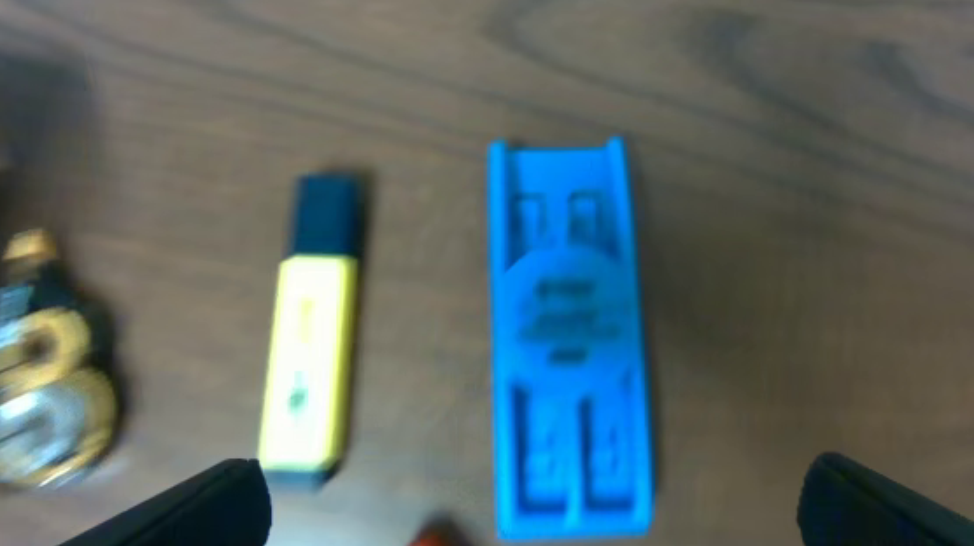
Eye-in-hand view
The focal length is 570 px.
The longest measurement of the yellow highlighter at (x=316, y=291) is around 0.12 m.
The yellow highlighter at (x=316, y=291) is roughly 0.03 m across.
In camera coordinates, the yellow highlighter at (x=316, y=291) has a depth of 0.21 m.
